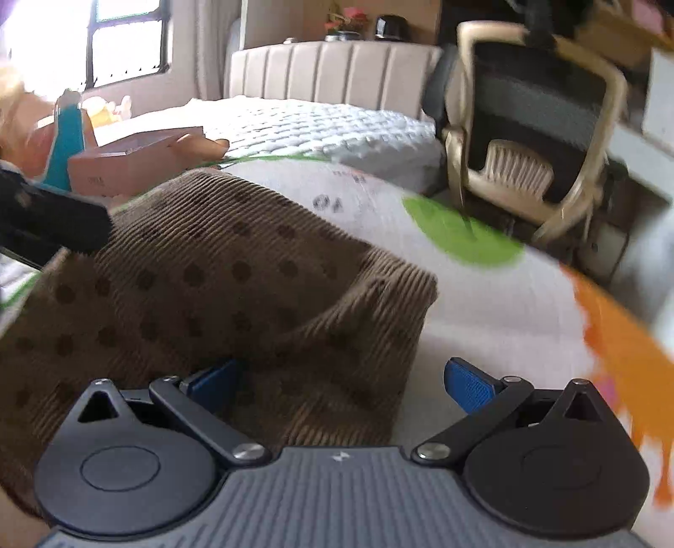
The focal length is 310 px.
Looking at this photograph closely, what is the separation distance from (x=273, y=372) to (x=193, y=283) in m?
0.054

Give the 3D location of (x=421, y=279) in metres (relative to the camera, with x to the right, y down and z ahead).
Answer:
(0.040, -0.003, 0.153)

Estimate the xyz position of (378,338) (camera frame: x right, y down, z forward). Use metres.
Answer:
(0.017, 0.024, 0.145)

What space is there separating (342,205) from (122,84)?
8.399 ft

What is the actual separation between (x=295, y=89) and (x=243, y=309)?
5.304 feet

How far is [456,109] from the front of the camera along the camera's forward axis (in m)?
0.790

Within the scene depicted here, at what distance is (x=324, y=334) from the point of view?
144 mm

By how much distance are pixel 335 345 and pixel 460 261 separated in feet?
0.456

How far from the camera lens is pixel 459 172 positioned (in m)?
0.818

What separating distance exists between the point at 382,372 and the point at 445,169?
2.800 ft

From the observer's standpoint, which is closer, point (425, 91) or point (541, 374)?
point (541, 374)

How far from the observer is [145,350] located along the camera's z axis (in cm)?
11.8

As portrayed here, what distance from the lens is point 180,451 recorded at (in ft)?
0.173

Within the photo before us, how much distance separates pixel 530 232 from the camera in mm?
740

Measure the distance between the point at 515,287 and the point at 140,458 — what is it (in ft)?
0.800

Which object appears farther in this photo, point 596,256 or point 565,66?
point 596,256

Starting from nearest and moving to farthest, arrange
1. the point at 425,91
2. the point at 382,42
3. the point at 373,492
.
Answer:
the point at 373,492 < the point at 425,91 < the point at 382,42

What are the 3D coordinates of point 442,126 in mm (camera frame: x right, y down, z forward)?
(310, -482, 839)

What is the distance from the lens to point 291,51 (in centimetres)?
128.8

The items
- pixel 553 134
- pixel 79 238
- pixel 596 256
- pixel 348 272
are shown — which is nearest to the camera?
pixel 79 238

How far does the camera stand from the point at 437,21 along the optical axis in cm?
116.7

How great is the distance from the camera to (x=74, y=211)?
8.0 centimetres

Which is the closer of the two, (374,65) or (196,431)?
(196,431)
